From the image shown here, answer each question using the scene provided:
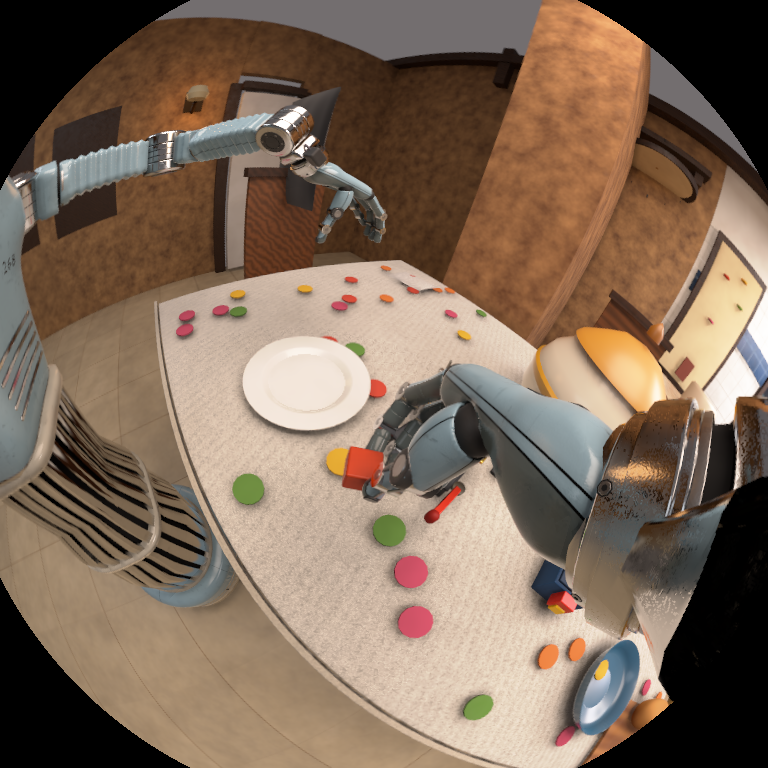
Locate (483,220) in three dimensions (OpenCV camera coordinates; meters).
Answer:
(0.436, -0.716, 0.921)

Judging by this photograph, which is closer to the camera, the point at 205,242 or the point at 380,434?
the point at 380,434

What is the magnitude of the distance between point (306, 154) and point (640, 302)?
7.914 ft

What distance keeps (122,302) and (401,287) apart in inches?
111.70

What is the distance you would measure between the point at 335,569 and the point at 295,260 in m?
1.535

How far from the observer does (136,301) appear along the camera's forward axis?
1.639 meters

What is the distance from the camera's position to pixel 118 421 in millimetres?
918

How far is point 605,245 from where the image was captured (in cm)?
132.0

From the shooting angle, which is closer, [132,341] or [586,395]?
[586,395]

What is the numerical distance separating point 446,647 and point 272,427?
0.451 metres

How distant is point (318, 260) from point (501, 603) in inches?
136.52

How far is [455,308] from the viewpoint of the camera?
3.150ft

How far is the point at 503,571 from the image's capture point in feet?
1.042

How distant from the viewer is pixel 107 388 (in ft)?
3.294

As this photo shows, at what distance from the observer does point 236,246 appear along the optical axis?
2.165 m

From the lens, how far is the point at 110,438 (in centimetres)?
83.5

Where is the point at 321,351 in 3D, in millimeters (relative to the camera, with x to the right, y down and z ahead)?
(-140, -73, 566)

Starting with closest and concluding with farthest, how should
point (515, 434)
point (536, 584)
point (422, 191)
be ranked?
point (515, 434) → point (536, 584) → point (422, 191)

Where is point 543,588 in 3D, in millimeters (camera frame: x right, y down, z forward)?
(263, 337, 274)

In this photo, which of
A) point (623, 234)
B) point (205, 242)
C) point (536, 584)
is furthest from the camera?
point (205, 242)

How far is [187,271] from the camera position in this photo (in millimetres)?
2039

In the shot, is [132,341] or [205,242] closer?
[132,341]

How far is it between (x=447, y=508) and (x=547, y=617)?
0.980 ft
